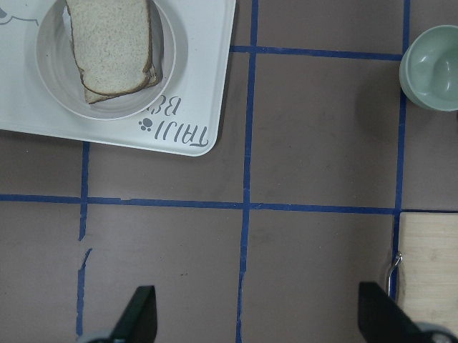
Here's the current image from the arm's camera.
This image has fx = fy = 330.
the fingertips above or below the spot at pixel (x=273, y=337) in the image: above
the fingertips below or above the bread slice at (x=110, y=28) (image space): below
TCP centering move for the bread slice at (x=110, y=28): 0.175 metres to the left; 0.217 metres up
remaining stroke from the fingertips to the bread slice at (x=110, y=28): 0.314 metres
